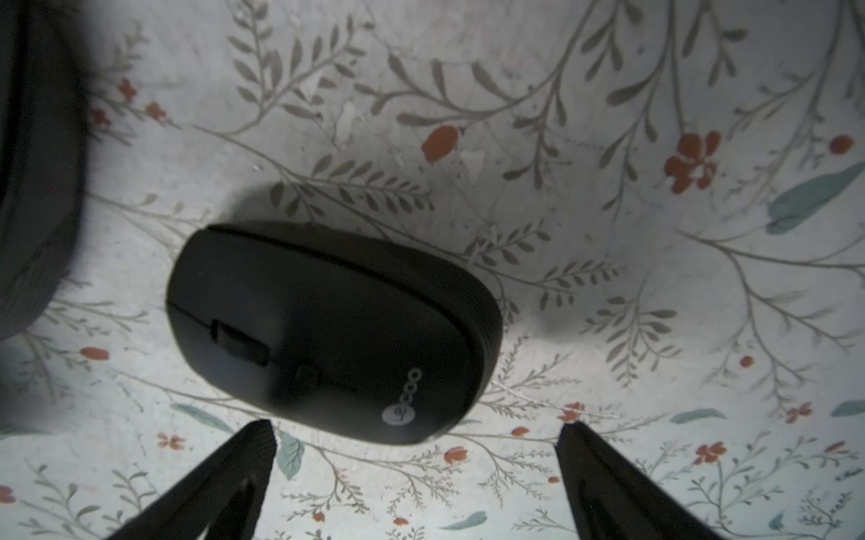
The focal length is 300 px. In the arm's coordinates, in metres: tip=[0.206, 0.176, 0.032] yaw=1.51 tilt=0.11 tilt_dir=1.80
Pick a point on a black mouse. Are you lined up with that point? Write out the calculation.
Black mouse: pixel (340, 329)
Spot straight below the gripper: (421, 437)
Error right in the image ≈ -0.021 m
Error up in the image ≈ 0.040 m
Image right, in the arm's axes = (cos(yaw), sin(yaw)) = (cos(1.51), sin(1.51)) = (0.061, 0.998)
Image up, in the arm's axes = (-sin(yaw), cos(yaw)) = (-0.998, 0.061)
Move = error right · image right + error up · image up = -0.021 · (0.061, 0.998) + 0.040 · (-0.998, 0.061) = (-0.041, -0.019) m
New position = tip + move = (0.206, 0.176) + (-0.041, -0.019) = (0.165, 0.157) m
Distance to move = √((-0.041)² + (-0.019)²) = 0.045 m
Lined up (within 0.02 m)? 0.045 ≥ 0.02, so no
